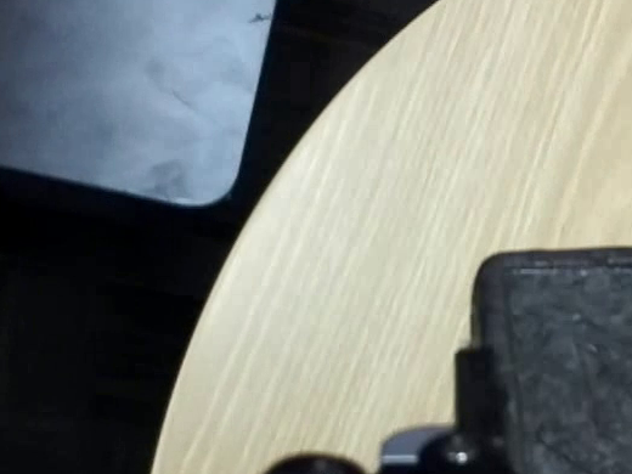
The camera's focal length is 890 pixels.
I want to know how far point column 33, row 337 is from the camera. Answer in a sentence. It's 110 cm away.
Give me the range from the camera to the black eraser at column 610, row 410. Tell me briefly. Close to 15 cm.
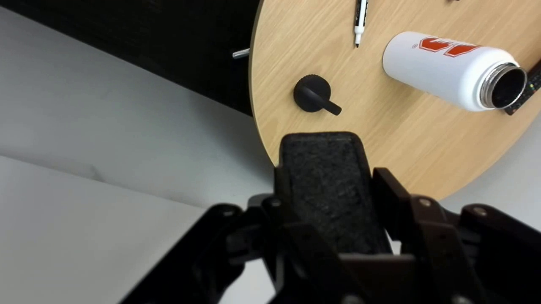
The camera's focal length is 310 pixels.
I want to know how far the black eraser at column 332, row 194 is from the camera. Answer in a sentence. It's 16 cm away.
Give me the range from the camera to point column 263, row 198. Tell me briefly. Close to 13 cm.
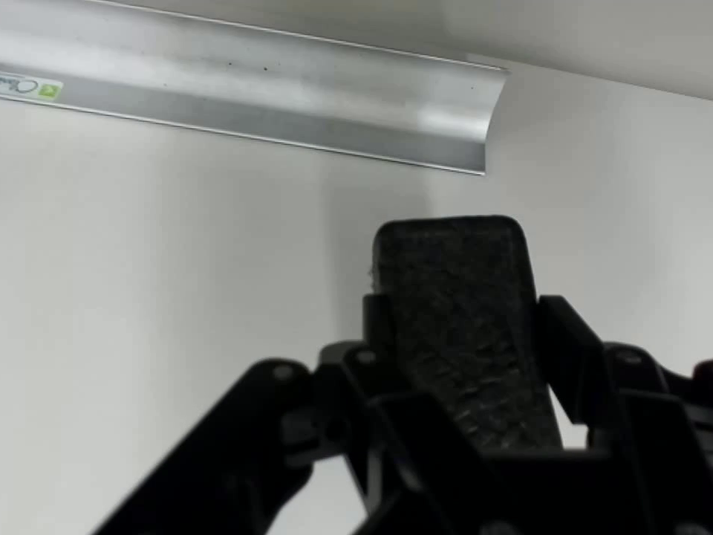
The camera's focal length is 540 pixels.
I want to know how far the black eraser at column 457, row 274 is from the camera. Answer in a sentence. It's 17 cm away.
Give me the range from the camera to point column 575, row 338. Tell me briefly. Close to 14 cm.
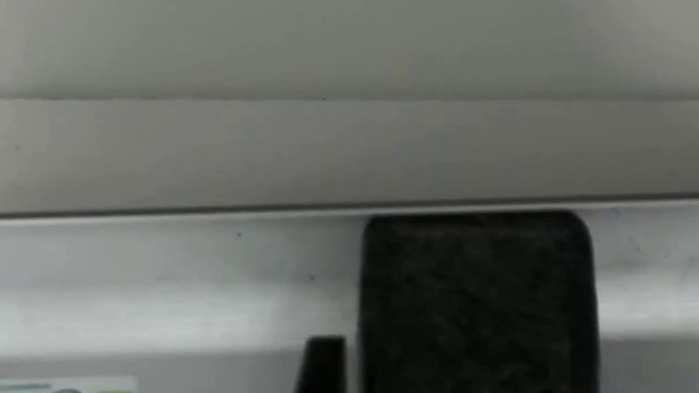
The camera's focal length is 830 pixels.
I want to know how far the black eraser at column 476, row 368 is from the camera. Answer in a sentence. It's 16 cm away.
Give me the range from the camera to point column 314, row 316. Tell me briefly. Close to 21 cm.
